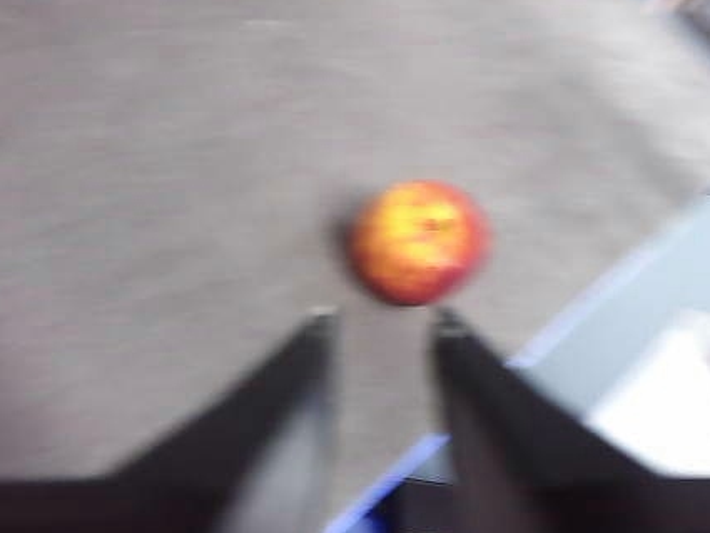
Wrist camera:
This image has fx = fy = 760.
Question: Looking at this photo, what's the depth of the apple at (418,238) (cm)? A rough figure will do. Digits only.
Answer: 41

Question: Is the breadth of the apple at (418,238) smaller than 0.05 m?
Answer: nope

